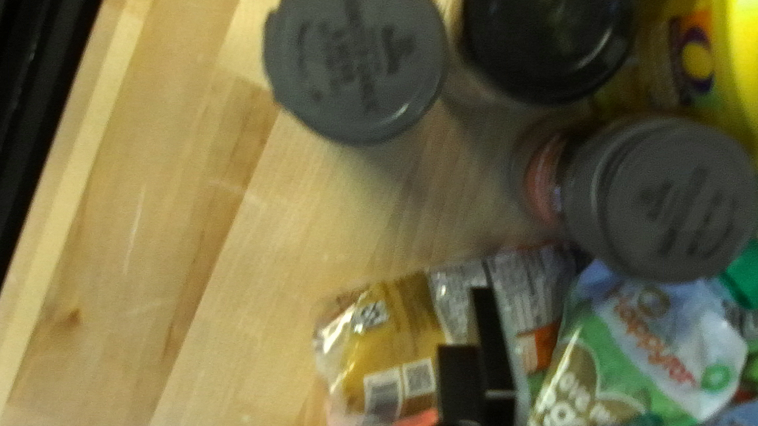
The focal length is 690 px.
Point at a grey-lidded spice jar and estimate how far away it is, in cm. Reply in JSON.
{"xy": [640, 184], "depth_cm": 17.3}
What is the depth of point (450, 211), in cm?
28.4
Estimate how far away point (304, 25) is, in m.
0.16
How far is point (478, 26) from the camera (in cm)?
16.5
